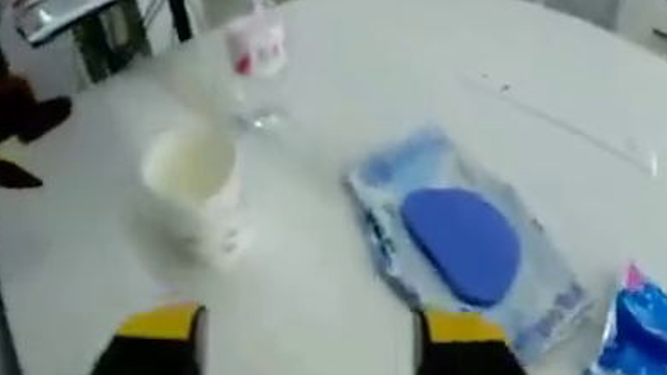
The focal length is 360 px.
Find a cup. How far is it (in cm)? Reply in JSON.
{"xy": [191, 164], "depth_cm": 25.5}
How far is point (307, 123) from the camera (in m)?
0.384
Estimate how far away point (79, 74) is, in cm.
151.5
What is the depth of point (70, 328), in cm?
20.7
